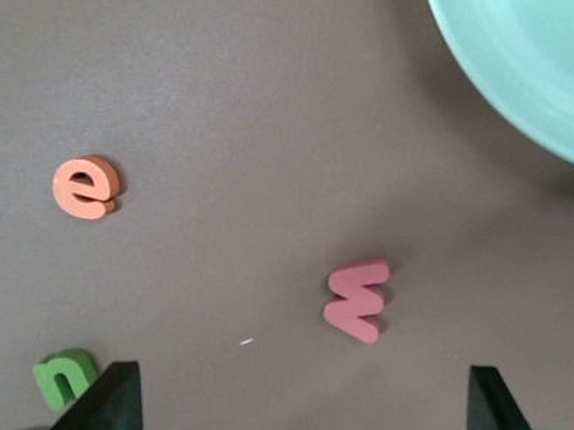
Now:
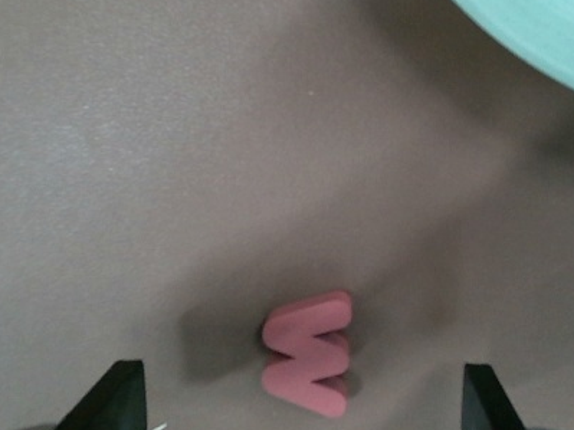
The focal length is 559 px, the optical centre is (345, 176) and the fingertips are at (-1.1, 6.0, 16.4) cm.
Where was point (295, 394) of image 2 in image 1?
[345, 324]
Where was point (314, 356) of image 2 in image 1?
[360, 299]
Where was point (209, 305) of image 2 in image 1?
[295, 258]
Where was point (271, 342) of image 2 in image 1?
[333, 287]
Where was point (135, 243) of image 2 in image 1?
[250, 213]
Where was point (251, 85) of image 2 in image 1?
[339, 118]
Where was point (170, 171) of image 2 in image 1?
[280, 168]
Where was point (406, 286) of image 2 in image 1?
[428, 260]
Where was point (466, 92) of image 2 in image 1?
[484, 139]
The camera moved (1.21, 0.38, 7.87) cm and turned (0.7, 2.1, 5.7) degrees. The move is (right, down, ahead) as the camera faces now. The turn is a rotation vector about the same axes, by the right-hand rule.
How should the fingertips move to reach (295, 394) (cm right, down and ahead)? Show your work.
Match in image 1: (345, 324)
Lens distortion: small
Without the rotation = (345, 324) rotated by (-0.7, -2.1, -5.7) degrees = (340, 332)
Disparity in y = 332 - 394 = -62 px
Pixels from centre = 332 - 176 = 156 px
Depth = (focal length * move down - pixels from centre * move ahead) / disparity = (559 * 0.38 - 156 * 7.87) / (-62) = (212.42 - 1227.72) / (-62) = -1015.3 / (-62) = 16.4 cm
Right of the camera = (x - centre x) * depth / focal length = (295 - 345) * 16.4 / 559 = -1.5 cm
Down from the camera = (y - centre y) * depth / focal length = (394 - 176) * 16.4 / 559 = 6.4 cm
From the fingertips = (right, down, depth) - fingertips = (-1.5, 6.4, 16.4) - (-1.1, 6.0, 16.4) = (-0.4, 0.4, 0.0) cm
Is that point where the fingertips would close? yes
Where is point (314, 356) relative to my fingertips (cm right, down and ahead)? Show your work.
Match in image 1: (360, 299)
Lens distortion: small
Without the rotation = (360, 299) rotated by (-0.7, -2.1, -5.7) degrees = (352, 305)
Disparity in y = 305 - 356 = -51 px
Pixels from centre = 305 - 176 = 129 px
Depth = (focal length * move down - pixels from centre * move ahead) / disparity = (559 * 0.38 - 129 * 7.87) / (-51) = (212.42 - 1015.23) / (-51) = -802.81 / (-51) = 15.7 cm
Right of the camera = (x - centre x) * depth / focal length = (314 - 345) * 15.7 / 559 = -0.9 cm
Down from the camera = (y - centre y) * depth / focal length = (356 - 176) * 15.7 / 559 = 5.1 cm
From the fingertips = (right, down, depth) - fingertips = (-0.9, 5.1, 15.7) - (-1.1, 6.0, 16.4) = (0.2, -0.9, -0.7) cm
Is that point where the fingertips would close? yes
